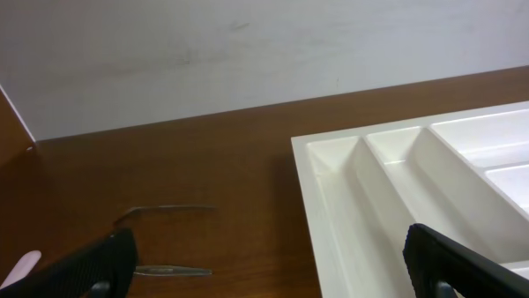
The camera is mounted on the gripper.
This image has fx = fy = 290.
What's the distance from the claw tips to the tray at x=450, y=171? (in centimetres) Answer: 29.4
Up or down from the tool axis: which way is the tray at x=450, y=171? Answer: down
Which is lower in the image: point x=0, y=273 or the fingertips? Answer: point x=0, y=273
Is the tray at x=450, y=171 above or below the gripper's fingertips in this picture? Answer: above
